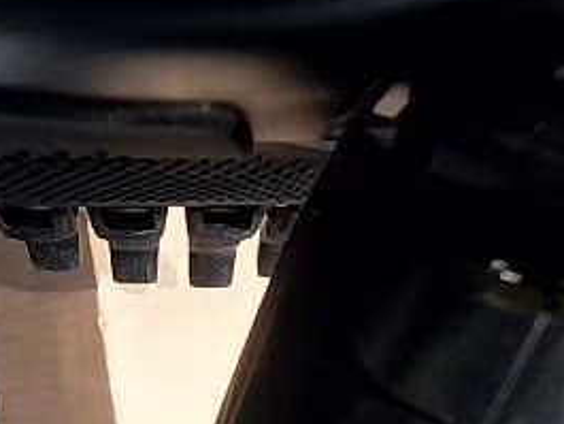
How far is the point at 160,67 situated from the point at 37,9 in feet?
0.036

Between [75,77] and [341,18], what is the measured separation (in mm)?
23

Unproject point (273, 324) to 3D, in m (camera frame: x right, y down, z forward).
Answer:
(-0.001, 0.013, 0.075)

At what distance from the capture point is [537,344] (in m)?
0.063

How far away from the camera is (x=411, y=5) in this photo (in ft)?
0.176

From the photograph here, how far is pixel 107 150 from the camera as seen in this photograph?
0.067 m

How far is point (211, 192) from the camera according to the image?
0.319 ft

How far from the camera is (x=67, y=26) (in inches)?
2.09

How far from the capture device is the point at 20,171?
84mm

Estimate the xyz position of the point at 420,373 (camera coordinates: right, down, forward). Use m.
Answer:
(0.014, 0.016, 0.065)

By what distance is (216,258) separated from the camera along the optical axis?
0.169m

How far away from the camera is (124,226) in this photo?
0.453 ft

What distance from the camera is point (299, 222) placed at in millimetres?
76

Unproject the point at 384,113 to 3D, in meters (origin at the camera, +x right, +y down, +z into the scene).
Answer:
(0.009, -0.009, 0.065)
